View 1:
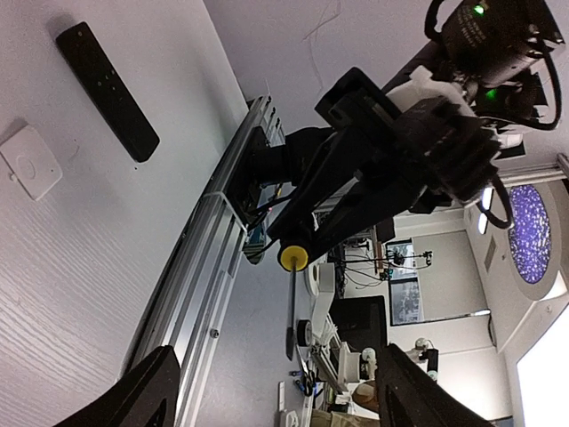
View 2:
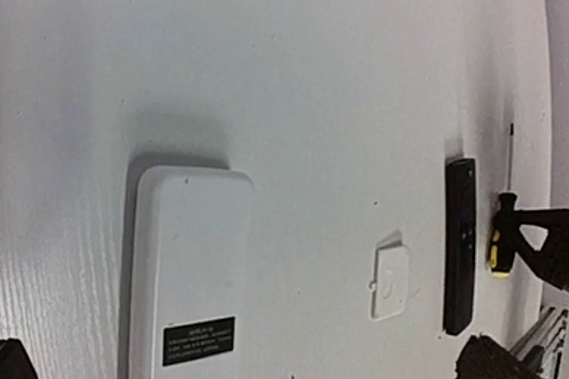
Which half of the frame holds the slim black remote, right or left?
right
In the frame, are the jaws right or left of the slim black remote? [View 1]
right
